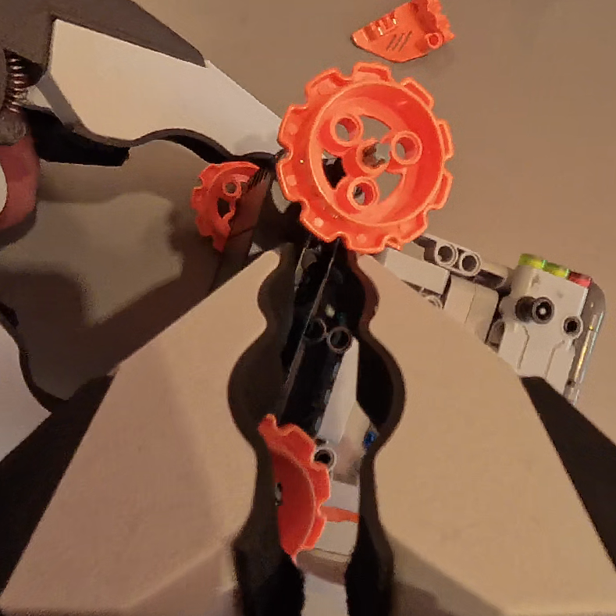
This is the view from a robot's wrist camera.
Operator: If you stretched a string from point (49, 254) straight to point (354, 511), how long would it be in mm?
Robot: 162 millimeters
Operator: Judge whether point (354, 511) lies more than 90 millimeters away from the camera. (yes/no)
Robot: yes
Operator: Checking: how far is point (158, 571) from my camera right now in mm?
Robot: 67 millimeters
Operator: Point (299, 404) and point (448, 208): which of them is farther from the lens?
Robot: point (448, 208)
